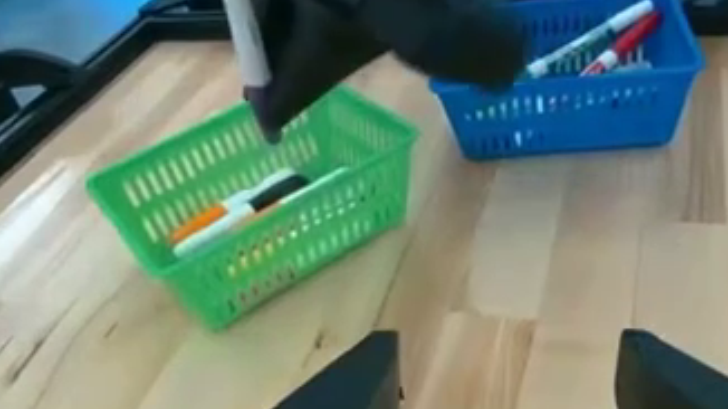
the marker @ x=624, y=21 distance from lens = 18.0 inches
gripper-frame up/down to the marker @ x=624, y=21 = 1.2 inches up
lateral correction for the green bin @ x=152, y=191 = Left
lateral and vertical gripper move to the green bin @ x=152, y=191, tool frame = 7.0 inches to the left; 2.3 inches down
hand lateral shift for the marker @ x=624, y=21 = 4.0 inches to the right
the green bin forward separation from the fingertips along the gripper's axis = 11.7 inches
